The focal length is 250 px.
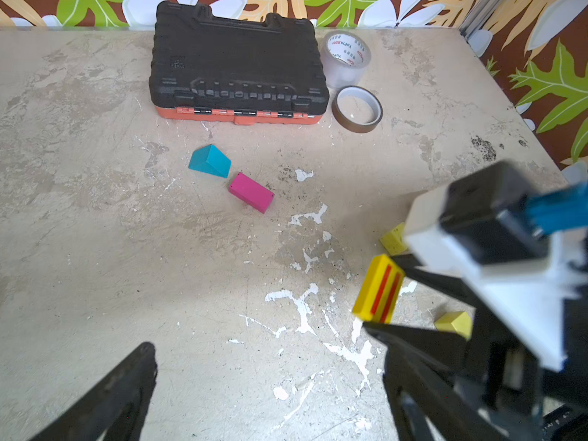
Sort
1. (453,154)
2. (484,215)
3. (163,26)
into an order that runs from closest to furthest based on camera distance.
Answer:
(484,215)
(163,26)
(453,154)

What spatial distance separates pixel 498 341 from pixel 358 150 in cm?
34.2

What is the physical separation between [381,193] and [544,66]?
535 mm

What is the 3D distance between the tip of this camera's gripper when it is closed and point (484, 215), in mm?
99

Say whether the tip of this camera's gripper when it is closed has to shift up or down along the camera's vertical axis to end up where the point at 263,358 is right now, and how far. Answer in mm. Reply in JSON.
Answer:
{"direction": "down", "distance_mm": 99}

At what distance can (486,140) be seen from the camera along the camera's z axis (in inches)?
20.97

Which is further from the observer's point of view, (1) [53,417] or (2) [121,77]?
(2) [121,77]

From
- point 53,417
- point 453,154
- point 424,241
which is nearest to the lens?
point 424,241

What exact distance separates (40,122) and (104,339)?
0.979 ft

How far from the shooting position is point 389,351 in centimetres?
9.7

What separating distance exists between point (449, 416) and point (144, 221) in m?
0.34

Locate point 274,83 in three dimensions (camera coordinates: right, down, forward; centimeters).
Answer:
(-3.0, -19.1, 36.6)

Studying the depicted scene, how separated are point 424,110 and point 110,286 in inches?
23.74

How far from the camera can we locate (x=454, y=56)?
0.63m

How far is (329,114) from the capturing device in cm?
45.4

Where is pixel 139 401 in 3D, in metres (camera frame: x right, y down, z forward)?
(-0.052, 0.057, 0.079)

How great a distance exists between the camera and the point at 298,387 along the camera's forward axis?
286 millimetres

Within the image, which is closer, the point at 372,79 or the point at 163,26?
the point at 163,26

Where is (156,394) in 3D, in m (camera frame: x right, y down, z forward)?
(-0.145, 0.170, 0.248)

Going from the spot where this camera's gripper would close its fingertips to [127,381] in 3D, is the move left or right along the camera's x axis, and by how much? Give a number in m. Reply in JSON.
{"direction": "left", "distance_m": 0.041}

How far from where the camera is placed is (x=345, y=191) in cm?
40.2

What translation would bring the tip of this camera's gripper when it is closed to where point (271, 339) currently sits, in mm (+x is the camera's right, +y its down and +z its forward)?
(-19, 83, 202)

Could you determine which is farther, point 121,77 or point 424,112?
point 424,112

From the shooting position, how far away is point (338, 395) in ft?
0.97

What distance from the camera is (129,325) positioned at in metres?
0.26

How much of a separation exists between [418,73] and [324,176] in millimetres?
361

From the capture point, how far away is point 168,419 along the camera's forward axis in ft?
0.80
